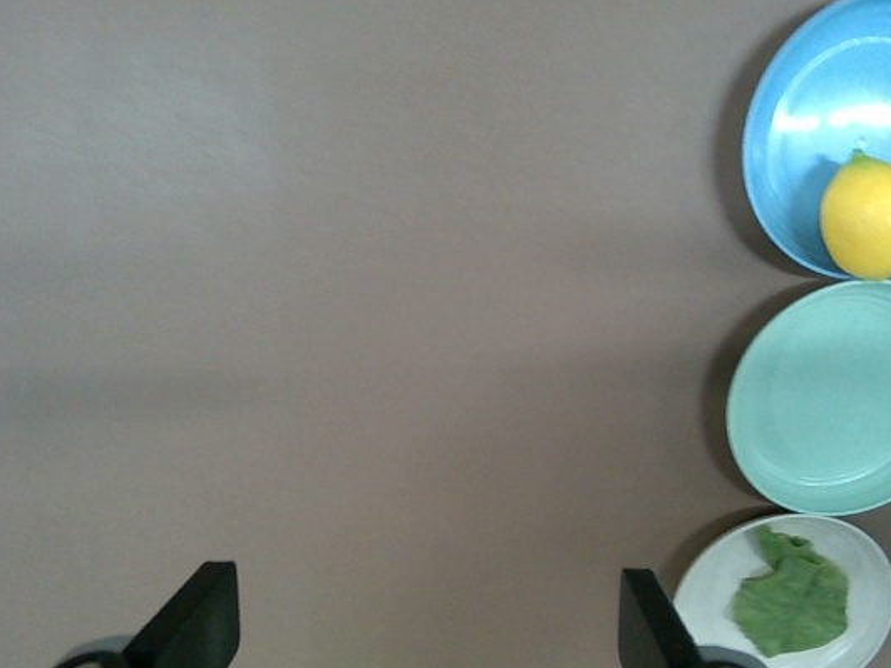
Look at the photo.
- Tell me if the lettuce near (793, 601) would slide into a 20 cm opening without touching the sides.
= yes
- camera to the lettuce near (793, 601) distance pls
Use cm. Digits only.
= 55.4
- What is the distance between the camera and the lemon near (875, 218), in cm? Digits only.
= 42.9
